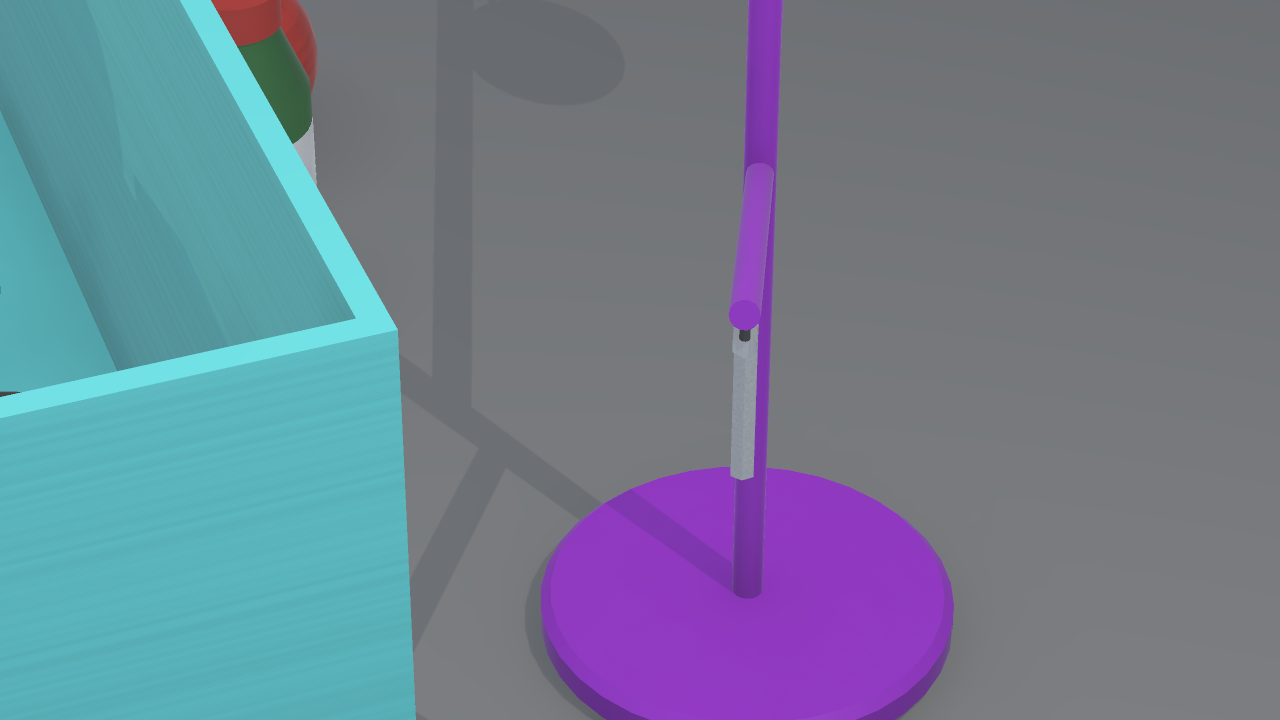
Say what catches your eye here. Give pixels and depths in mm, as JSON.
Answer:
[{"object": "hex key", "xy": [744, 405], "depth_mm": 833}]

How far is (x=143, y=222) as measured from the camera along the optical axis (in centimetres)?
100.6

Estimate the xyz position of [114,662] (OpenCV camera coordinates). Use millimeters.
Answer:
(-122, 70, 791)

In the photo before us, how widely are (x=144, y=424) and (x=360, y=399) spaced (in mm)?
50

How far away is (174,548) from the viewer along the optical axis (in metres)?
0.778

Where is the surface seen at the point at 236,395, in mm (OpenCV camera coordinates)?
(-90, 8, 760)

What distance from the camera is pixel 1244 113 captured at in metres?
1.250

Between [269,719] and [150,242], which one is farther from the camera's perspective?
[150,242]

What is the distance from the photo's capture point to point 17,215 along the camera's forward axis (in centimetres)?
118.7

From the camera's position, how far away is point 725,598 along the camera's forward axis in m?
1.008

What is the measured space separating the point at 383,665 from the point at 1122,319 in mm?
403

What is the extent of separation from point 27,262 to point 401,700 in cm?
38.3

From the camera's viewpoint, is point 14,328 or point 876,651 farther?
point 14,328

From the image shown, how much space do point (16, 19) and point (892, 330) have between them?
1.031ft

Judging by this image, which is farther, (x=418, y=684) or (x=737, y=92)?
(x=737, y=92)

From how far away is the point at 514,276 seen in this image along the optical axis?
3.820ft

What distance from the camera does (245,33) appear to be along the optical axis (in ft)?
3.514

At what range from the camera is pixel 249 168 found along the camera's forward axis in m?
0.845
